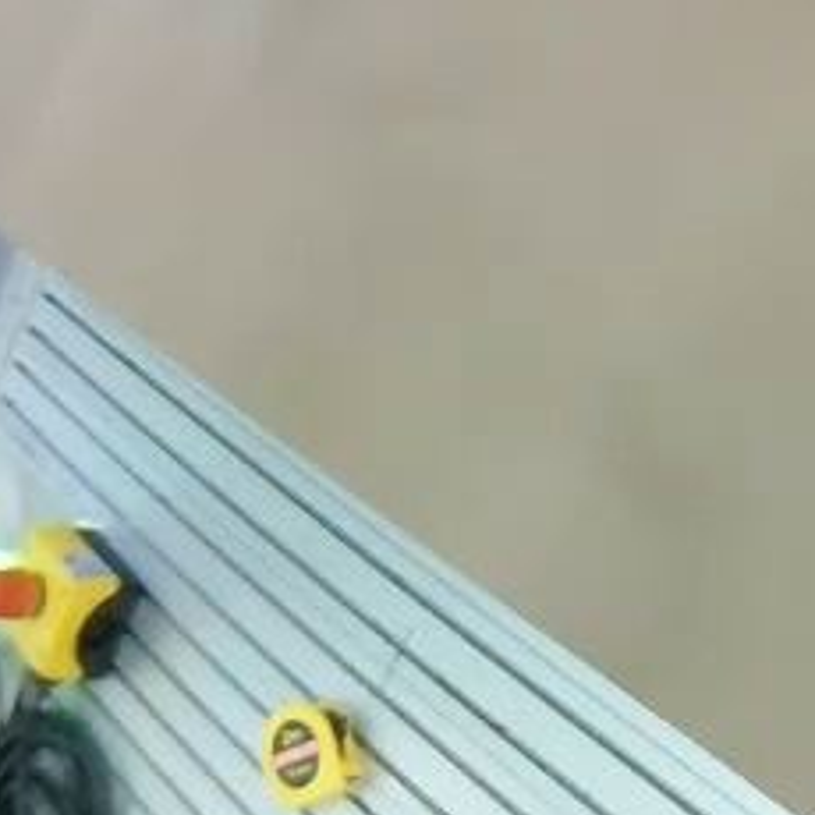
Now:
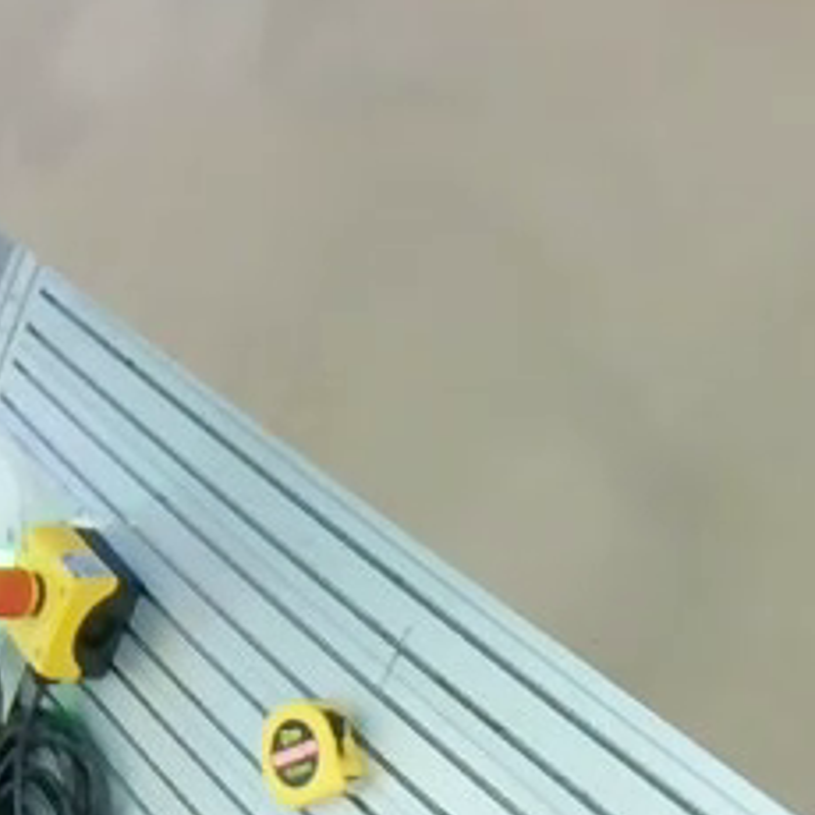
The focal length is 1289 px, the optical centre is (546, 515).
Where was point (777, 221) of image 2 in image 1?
[776, 222]
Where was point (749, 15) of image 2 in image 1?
[747, 17]
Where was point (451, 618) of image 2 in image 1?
[452, 618]
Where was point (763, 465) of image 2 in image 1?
[762, 466]
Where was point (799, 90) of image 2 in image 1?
[797, 91]
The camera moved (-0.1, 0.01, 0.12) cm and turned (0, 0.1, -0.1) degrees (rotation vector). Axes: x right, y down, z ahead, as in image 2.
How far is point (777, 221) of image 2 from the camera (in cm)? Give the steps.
Match in image 1: (776, 222)
Lens distortion: too large to triangulate
Estimated depth: about 43.6 cm
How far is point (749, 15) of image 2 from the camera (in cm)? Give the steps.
Match in image 1: (747, 17)
Lens distortion: too large to triangulate
Estimated depth: about 44.7 cm
